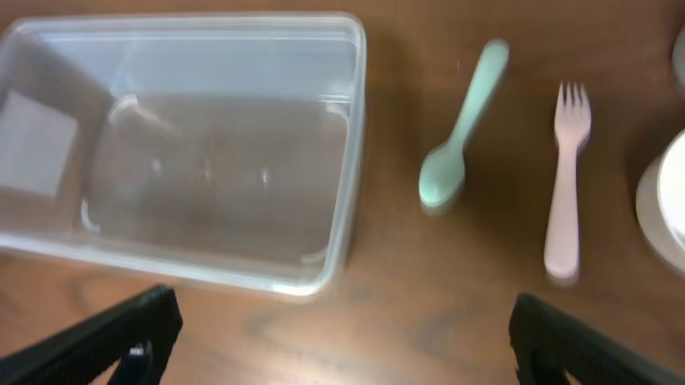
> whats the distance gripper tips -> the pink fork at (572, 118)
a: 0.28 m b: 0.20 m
a
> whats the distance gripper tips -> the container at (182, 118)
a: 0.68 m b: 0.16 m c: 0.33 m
c
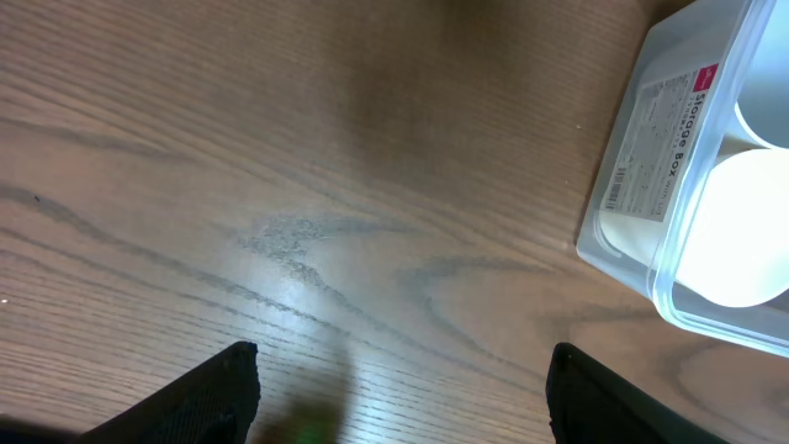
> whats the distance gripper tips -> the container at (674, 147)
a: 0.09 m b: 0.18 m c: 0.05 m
b
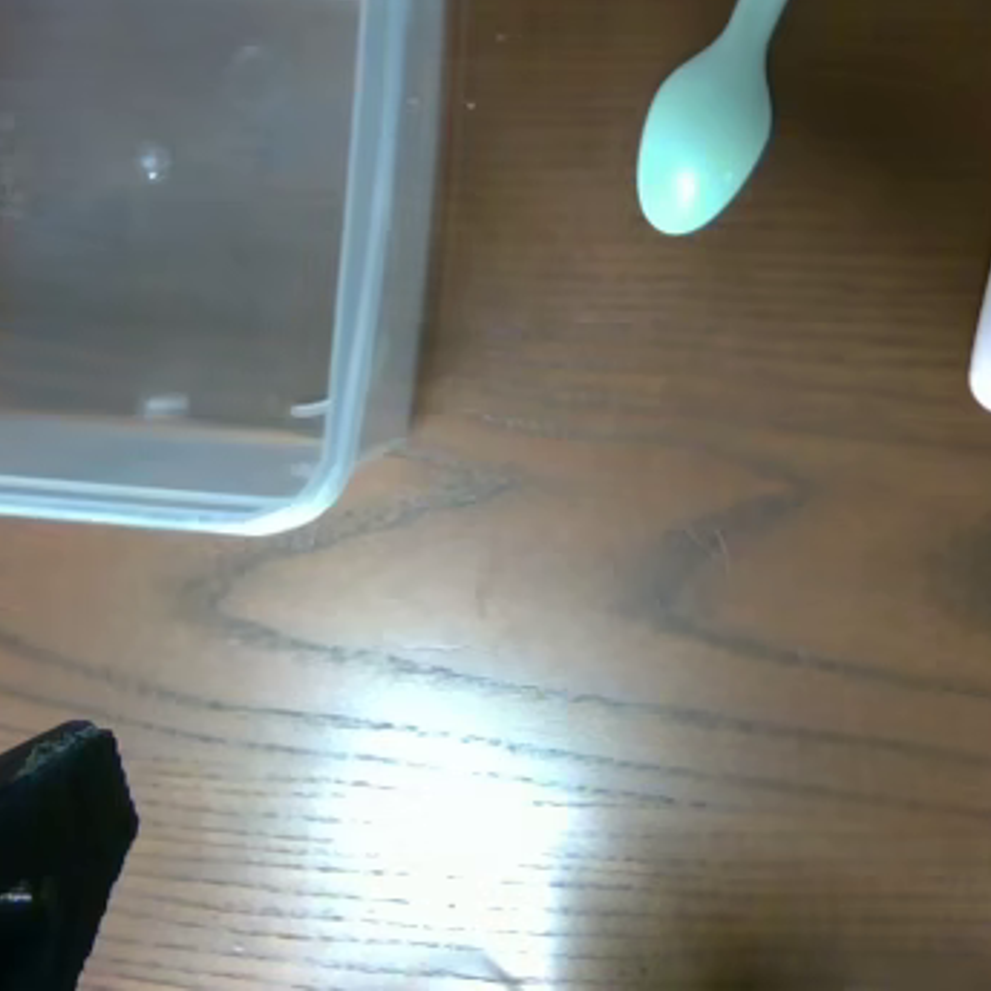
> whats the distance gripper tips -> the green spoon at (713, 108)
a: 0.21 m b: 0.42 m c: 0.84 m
a
